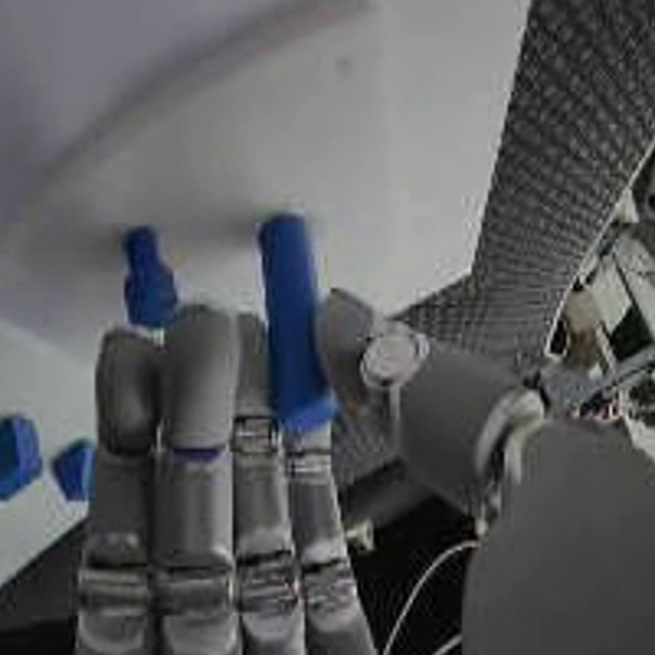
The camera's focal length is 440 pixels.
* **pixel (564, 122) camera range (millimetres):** 168
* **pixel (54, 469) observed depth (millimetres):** 164
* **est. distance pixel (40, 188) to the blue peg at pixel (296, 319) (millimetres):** 69
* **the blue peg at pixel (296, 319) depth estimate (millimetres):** 120
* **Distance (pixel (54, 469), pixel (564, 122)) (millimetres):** 242
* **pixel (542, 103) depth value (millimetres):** 154
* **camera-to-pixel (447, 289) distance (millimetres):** 254
